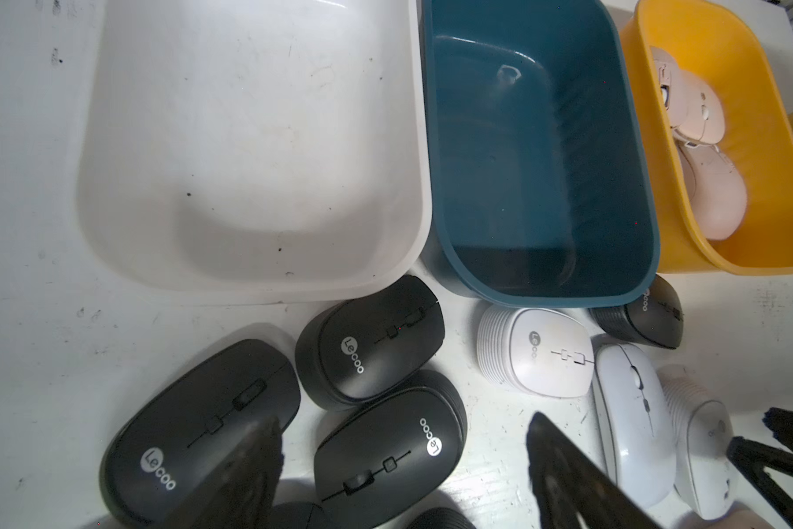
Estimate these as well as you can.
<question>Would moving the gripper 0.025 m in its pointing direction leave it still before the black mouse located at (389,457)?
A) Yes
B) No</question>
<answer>A</answer>
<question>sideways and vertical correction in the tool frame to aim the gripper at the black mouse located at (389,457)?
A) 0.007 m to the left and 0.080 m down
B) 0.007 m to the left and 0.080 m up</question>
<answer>A</answer>
